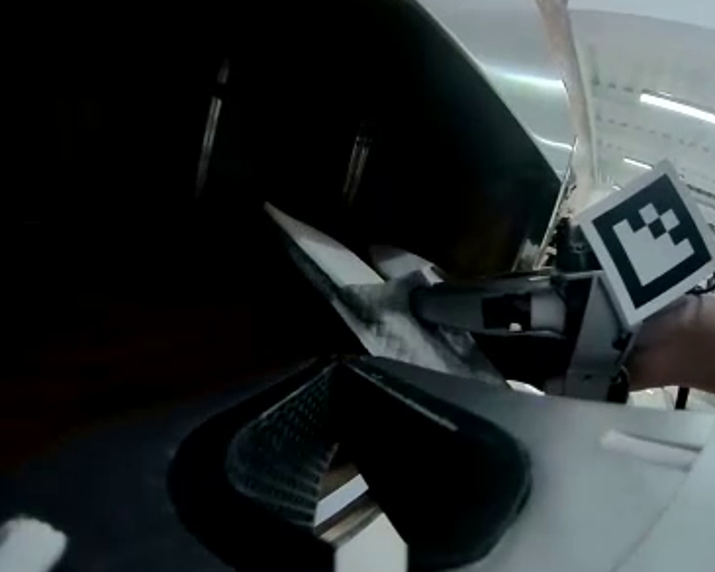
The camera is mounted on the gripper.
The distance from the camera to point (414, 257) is 47.9 centimeters.
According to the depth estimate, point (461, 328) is 19.6 centimeters from the camera.
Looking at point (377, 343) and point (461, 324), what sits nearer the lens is point (461, 324).
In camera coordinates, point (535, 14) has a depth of 13.0 centimeters.
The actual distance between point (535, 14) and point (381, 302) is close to 23.6 centimeters.
